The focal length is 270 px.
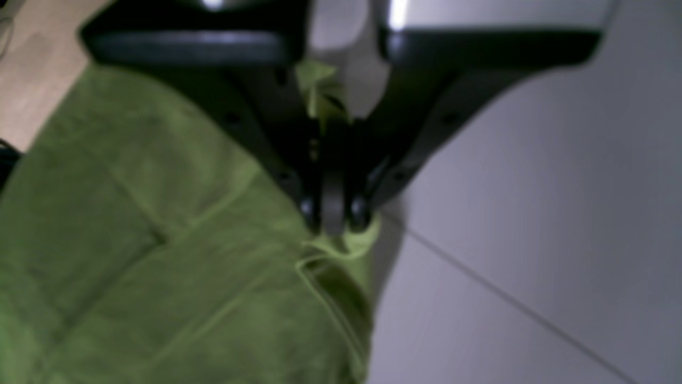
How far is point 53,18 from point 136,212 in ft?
4.56

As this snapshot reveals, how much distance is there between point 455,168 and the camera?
6.45 inches

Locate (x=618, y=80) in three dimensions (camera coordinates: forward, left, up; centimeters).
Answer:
(16.3, -16.2, 6.4)

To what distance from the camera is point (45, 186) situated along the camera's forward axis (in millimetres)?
180

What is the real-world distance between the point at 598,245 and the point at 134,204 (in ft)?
0.86

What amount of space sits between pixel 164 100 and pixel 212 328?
143 millimetres

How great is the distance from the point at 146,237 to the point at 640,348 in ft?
0.92

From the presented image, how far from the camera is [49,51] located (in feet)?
3.14

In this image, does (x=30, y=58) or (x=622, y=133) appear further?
(x=30, y=58)

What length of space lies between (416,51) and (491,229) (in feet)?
0.47

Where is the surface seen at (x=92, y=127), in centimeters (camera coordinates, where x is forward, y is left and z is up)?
(18.5, 16.0, 4.1)

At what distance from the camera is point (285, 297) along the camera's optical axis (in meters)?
0.16

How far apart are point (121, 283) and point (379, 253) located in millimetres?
151

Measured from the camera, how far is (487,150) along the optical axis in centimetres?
16.4

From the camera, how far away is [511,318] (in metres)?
0.15

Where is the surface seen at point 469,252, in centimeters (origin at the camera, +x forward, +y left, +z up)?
(15.6, -7.2, -3.5)

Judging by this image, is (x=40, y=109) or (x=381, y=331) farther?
(x=40, y=109)

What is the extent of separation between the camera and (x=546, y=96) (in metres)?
0.17

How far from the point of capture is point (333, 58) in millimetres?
181

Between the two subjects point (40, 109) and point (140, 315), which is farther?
point (40, 109)

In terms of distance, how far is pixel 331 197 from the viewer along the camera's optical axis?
0.307ft
